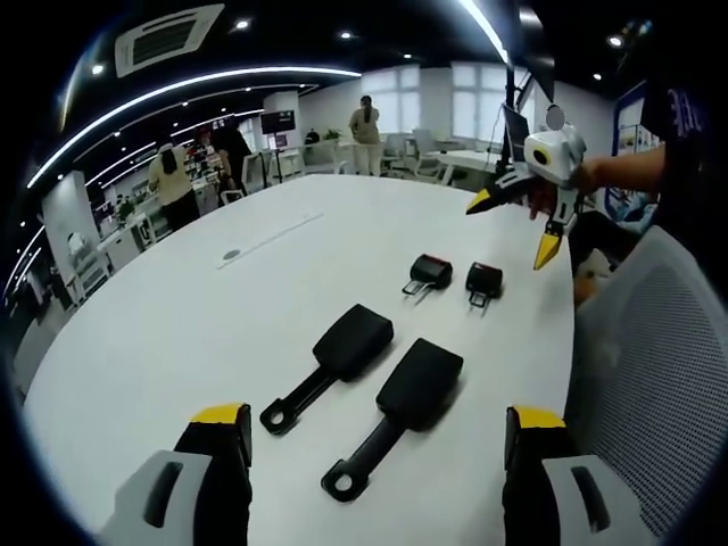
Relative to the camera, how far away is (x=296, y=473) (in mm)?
148

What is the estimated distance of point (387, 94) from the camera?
3.717 meters

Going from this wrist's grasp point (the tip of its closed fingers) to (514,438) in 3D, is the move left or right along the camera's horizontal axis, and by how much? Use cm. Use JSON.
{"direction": "right", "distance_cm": 5.4}

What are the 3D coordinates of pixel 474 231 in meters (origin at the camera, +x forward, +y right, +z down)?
(0.465, 0.213, -0.124)

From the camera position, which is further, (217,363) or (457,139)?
(457,139)

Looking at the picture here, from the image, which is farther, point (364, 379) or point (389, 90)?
point (389, 90)

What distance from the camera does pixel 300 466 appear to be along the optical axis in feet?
0.505

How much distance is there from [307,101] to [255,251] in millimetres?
6406

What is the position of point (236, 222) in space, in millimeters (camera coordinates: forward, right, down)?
(604, -404, -200)

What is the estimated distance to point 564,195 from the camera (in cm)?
22.7

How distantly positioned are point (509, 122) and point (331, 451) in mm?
967

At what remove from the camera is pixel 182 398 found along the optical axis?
0.192 m

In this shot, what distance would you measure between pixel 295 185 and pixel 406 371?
90.6 cm

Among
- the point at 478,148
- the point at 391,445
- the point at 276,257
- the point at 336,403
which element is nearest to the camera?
the point at 391,445

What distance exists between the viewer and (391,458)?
16.0 centimetres

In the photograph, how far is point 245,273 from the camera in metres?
0.382

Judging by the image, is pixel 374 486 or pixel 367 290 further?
pixel 367 290

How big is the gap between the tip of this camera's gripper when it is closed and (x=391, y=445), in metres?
0.088

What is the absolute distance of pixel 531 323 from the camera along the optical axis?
260mm

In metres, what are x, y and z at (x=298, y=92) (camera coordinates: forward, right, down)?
(4.424, -1.939, -5.104)

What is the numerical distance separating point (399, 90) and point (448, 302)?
16.994 feet

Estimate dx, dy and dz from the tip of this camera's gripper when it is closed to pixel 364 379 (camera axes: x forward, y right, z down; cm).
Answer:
(10.8, -1.2, 2.8)

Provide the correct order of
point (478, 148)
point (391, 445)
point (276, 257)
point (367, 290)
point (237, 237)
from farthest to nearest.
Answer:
point (478, 148) > point (237, 237) > point (276, 257) > point (367, 290) > point (391, 445)

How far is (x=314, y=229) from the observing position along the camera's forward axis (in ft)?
1.648

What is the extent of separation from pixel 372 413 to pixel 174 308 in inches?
14.81

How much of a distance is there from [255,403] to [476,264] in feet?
1.063

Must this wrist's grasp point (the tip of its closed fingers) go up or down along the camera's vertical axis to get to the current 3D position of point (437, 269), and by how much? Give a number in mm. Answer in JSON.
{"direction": "up", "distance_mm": 88}
